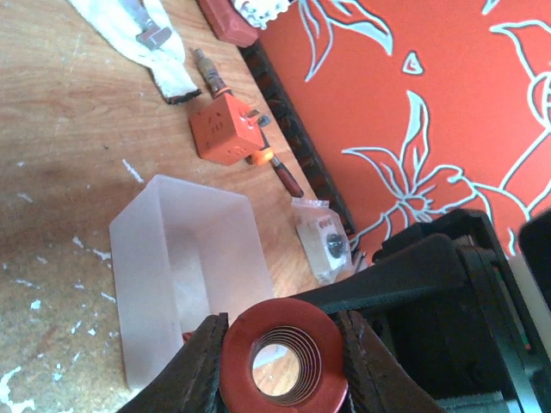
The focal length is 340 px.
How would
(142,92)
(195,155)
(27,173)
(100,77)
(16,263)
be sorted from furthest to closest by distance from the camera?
(195,155), (142,92), (100,77), (27,173), (16,263)

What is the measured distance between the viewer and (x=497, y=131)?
0.584 meters

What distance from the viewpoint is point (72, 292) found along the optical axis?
0.748 ft

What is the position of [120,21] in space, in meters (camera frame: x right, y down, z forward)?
(-0.180, -0.212, 0.371)

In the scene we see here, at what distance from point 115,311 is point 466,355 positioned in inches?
9.06

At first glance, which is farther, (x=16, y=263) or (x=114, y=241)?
(x=114, y=241)

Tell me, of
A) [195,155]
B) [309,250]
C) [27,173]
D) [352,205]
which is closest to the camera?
[27,173]

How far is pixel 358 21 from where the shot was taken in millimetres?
622

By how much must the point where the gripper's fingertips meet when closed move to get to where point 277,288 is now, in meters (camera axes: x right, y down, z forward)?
(-0.005, 0.066, 0.336)

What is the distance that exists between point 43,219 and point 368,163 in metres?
0.585

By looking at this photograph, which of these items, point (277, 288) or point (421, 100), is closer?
point (277, 288)

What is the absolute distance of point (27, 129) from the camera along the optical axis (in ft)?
0.806

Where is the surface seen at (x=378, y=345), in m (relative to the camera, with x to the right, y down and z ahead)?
(0.020, 0.028, 0.070)

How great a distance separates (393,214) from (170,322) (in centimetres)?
58.2

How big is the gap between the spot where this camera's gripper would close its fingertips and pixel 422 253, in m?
0.058

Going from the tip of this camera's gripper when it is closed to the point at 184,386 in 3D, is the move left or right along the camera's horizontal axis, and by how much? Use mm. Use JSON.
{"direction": "left", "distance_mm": 17}

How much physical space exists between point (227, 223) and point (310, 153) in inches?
15.64

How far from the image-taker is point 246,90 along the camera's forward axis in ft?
1.925

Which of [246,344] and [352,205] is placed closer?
[246,344]

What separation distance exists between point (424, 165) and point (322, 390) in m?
0.647

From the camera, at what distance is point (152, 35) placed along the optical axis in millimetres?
386

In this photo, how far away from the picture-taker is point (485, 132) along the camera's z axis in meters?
0.592

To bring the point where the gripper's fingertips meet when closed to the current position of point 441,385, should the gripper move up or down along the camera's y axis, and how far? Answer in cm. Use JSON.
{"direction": "down", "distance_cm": 3.3}

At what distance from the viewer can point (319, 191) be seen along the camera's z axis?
2.300ft

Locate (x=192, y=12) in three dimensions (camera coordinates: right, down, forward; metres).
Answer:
(-0.142, -0.317, 0.532)

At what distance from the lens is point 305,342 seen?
0.271 ft

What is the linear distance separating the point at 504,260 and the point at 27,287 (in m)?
0.259
